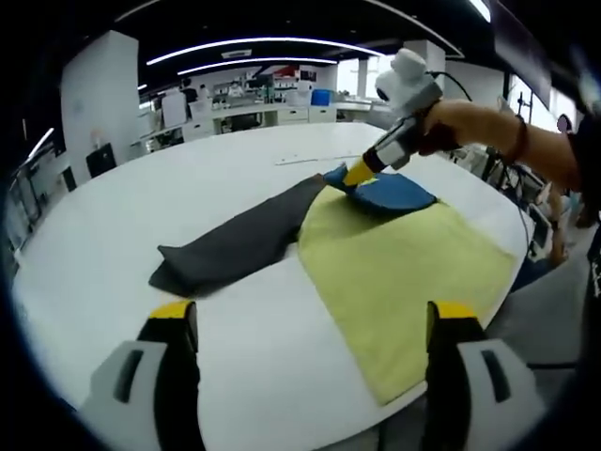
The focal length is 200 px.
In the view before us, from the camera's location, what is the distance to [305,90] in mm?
2173

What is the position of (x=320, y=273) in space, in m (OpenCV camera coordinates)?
(0.014, 0.066, 0.250)

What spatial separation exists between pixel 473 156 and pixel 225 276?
279.3cm

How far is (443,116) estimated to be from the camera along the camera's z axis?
0.166 meters

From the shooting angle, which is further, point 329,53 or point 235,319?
point 329,53

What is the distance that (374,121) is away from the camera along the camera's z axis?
97.89 inches

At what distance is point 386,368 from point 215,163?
2.197 feet

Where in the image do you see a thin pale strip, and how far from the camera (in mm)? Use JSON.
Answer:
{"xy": [305, 158], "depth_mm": 586}

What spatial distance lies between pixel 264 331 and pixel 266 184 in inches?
13.20

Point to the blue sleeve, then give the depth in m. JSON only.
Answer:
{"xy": [390, 193], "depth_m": 0.411}

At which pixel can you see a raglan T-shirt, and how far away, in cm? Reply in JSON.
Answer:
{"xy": [394, 272], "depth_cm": 24.8}

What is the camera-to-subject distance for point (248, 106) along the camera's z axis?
99.67 inches

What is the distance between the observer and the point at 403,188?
430 millimetres

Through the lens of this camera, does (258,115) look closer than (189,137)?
No

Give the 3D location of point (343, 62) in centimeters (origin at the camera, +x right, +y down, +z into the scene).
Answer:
(114.5, -545.0, 508.4)

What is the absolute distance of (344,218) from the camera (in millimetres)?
337

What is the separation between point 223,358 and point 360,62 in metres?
7.075

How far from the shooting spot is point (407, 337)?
0.175 meters

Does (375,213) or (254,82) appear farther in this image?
(254,82)

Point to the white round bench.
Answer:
[113,235]

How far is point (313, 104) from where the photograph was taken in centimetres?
237.5

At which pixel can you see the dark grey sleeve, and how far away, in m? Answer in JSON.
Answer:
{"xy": [235, 249], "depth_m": 0.278}
